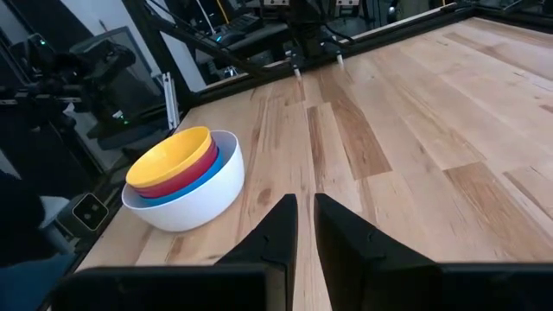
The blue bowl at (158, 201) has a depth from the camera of 31.8 centimeters.
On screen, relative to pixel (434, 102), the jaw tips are lower.
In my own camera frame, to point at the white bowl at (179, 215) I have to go down.
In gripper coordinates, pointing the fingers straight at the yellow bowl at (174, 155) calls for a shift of 16.1 centimeters to the left and 8.1 centimeters down.
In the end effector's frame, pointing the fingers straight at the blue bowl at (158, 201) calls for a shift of 15.0 centimeters to the left and 10.4 centimeters down.
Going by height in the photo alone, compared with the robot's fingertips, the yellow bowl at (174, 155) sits higher.
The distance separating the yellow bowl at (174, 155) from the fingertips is 32.7 centimeters.
